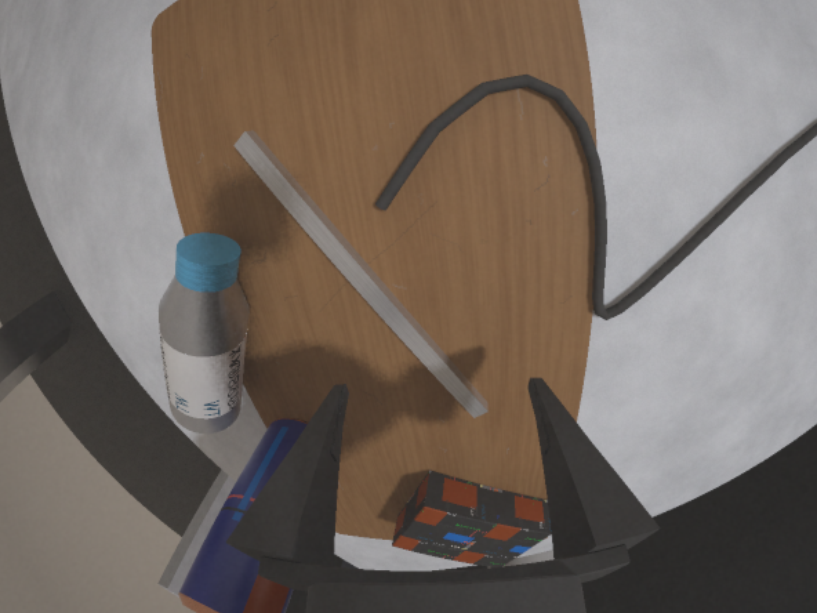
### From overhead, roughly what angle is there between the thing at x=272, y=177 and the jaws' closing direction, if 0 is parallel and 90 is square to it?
Roughly 54 degrees

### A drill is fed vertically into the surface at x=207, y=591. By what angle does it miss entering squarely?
Roughly 90 degrees

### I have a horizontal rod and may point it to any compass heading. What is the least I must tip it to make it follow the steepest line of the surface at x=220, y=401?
Roughly 59 degrees

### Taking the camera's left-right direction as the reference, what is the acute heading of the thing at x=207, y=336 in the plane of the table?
Roughly 68 degrees

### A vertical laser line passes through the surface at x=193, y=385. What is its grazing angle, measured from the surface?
Roughly 66 degrees

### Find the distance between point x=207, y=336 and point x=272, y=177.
Roughly 7.2 cm

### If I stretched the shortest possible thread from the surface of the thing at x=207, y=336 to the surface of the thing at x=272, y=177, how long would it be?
Roughly 2.8 cm

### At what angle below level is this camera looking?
Roughly 62 degrees

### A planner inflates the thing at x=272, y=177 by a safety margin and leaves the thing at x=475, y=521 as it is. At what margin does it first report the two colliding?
Roughly 6.2 cm

